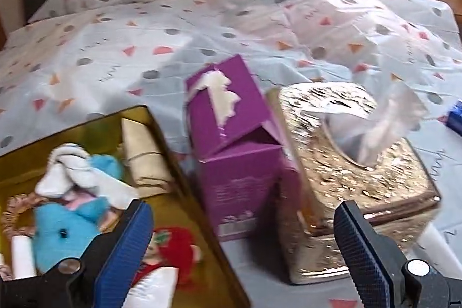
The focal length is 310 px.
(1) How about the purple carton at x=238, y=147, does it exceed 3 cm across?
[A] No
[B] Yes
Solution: [B]
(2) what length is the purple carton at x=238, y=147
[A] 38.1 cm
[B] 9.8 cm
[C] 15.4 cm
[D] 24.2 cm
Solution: [C]
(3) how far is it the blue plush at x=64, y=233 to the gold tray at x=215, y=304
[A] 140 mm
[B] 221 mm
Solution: [A]
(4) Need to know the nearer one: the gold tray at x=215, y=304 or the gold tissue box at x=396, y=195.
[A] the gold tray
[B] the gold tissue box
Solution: [B]
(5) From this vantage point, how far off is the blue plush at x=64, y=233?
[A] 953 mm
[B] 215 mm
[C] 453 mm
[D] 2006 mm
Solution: [B]
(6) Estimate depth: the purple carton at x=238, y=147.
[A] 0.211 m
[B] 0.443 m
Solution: [A]
